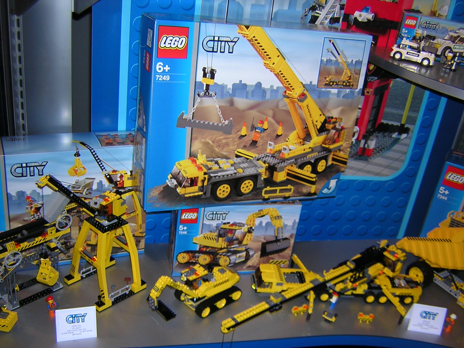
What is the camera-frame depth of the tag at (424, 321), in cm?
108.1
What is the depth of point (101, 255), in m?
0.921
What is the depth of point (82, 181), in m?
1.056
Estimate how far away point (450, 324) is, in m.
1.077
